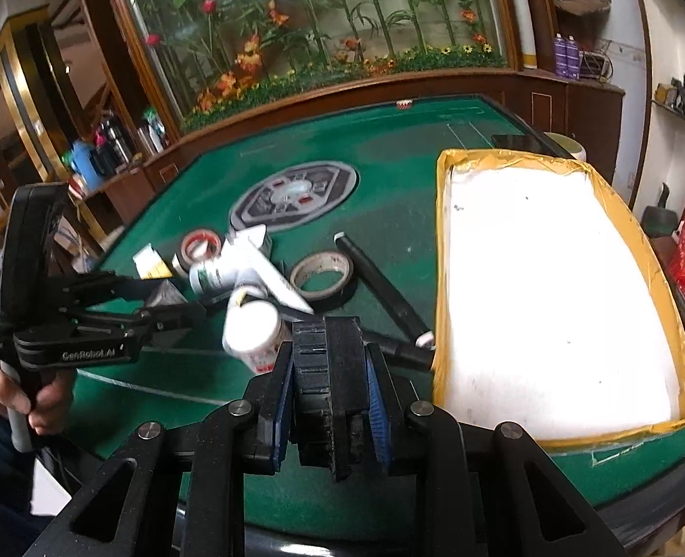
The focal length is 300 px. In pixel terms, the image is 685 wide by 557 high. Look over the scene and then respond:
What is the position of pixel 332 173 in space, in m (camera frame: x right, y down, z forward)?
(-0.014, -0.153, 0.421)

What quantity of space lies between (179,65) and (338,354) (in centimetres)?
168.7

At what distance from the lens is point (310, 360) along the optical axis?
0.107 metres

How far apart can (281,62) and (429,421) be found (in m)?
1.495

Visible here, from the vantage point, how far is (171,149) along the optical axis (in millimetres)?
1285

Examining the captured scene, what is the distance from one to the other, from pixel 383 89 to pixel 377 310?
1.215 m

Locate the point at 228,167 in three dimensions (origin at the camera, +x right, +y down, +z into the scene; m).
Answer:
(-0.241, -0.238, 0.580)

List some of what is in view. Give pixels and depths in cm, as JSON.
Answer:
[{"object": "black ribbed plastic block", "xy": [327, 390], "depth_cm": 10.0}, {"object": "foam-lined box", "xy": [552, 293], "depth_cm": 18.7}]

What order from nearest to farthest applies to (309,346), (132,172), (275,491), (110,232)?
(309,346)
(275,491)
(132,172)
(110,232)

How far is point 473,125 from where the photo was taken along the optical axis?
1.529 feet

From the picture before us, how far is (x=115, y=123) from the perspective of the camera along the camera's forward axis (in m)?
1.296

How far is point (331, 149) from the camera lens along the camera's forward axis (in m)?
0.498

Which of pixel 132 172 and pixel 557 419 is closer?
pixel 557 419

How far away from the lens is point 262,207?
0.397 m

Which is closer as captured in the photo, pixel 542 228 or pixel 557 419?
pixel 557 419

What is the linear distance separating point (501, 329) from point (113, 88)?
192.1 centimetres

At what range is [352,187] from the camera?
37.5 cm

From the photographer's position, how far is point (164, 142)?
4.368 ft
